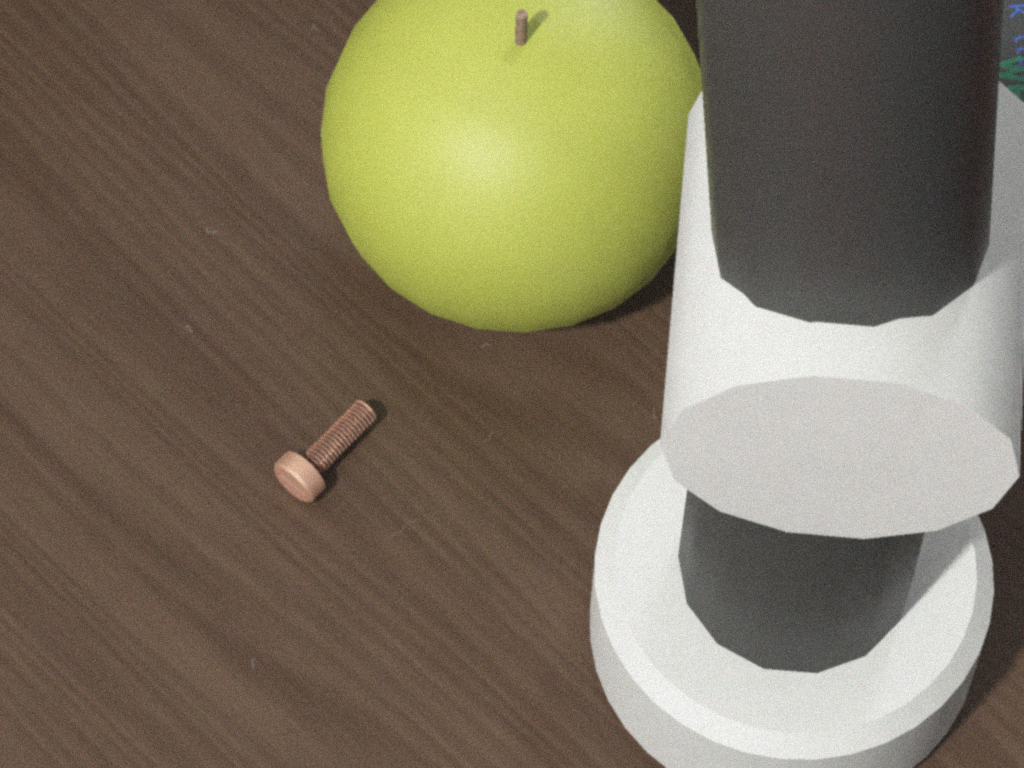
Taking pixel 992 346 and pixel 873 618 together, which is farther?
pixel 873 618

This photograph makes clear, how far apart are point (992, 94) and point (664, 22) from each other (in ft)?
0.683

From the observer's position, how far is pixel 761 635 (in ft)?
2.598

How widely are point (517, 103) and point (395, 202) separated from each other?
34 mm

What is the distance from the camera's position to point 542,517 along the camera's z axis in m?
0.858

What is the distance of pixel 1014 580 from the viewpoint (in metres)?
0.853

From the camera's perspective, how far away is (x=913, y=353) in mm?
672

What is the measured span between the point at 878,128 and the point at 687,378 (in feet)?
0.276

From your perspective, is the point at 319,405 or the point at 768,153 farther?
the point at 319,405

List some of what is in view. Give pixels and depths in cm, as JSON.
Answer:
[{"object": "bolt", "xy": [322, 453], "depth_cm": 85.6}]

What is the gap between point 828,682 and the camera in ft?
2.636

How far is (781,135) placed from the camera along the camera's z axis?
2.049 feet

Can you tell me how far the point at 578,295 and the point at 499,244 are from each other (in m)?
0.024

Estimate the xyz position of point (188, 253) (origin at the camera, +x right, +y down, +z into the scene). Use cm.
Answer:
(-7.2, -2.9, 88.6)

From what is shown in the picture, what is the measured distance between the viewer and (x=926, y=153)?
2.063 feet

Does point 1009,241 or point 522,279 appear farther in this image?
point 522,279

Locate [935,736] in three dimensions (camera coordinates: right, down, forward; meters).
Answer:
(0.088, 0.073, 0.823)

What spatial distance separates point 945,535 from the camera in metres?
0.819
